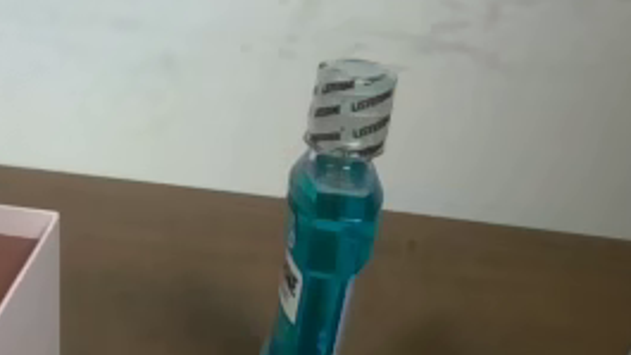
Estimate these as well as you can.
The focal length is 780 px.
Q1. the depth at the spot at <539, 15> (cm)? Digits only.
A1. 59.1

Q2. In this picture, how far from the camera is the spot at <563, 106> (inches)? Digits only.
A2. 24.3

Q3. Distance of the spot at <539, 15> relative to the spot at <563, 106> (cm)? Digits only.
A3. 7.1

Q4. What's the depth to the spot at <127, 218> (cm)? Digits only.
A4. 55.8

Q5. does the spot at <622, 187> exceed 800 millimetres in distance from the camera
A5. no

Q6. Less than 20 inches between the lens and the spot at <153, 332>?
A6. yes

